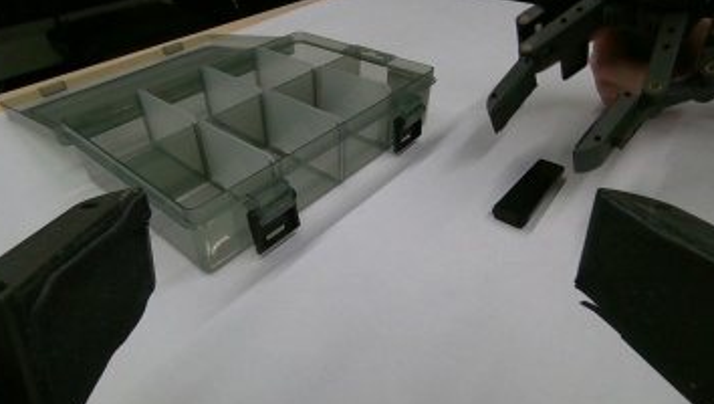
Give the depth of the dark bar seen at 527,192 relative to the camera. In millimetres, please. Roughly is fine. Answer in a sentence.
The z-distance from the camera to the dark bar seen at 527,192 is 247 millimeters.

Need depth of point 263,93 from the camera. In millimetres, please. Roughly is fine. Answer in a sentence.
Point 263,93 lies at roughly 267 millimeters from the camera.

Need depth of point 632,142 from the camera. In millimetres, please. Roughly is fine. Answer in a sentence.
The depth at point 632,142 is 308 millimeters.

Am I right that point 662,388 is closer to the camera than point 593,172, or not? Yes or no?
Yes

